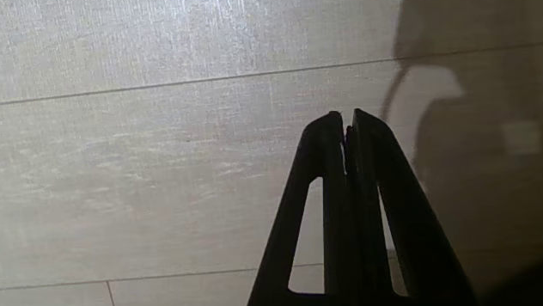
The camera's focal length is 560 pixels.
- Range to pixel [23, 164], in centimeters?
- Close to 57.0cm.
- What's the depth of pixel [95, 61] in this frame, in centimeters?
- Roughly 52.7cm.
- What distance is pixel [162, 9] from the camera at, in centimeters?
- It's about 50.5cm away.
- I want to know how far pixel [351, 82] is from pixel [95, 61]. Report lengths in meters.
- About 0.238m apart.
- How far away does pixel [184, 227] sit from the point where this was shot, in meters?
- Its depth is about 0.576m.
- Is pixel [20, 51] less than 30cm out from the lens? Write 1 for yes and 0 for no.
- 0
